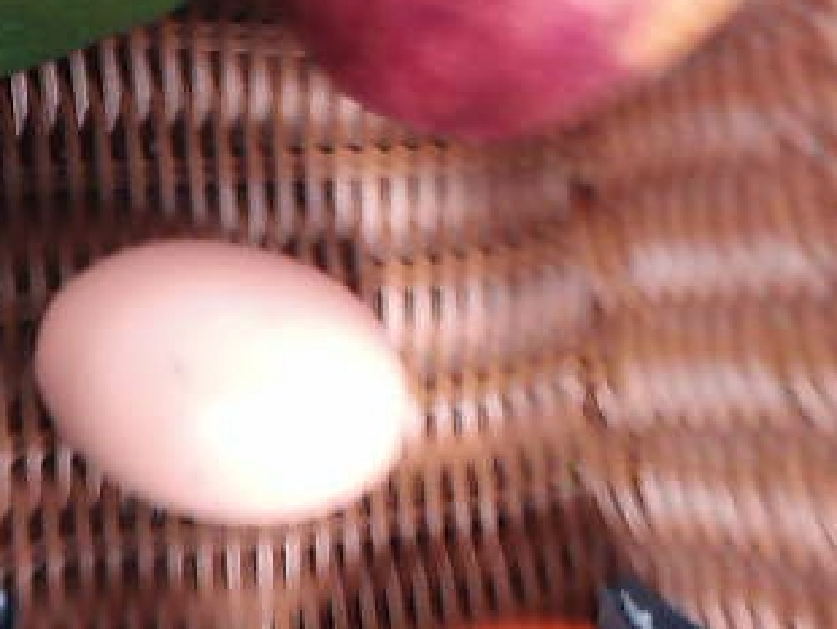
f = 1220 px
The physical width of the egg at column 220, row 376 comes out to 6.0 centimeters.
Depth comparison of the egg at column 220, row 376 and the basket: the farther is the basket.
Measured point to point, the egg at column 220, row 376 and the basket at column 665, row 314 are 8.5 centimeters apart.
